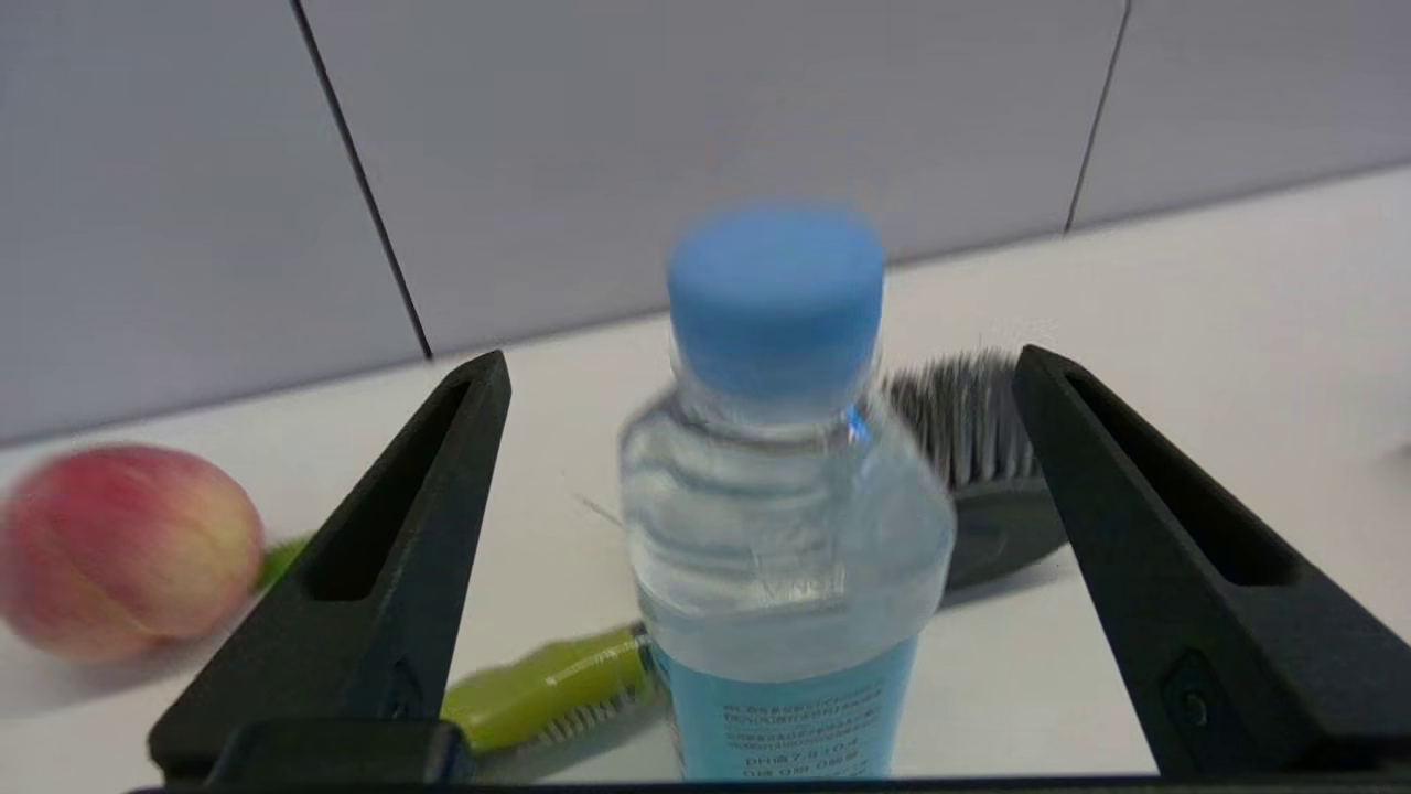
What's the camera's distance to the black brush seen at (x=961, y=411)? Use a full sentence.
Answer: The black brush seen at (x=961, y=411) lies at roughly 26.3 cm from the camera.
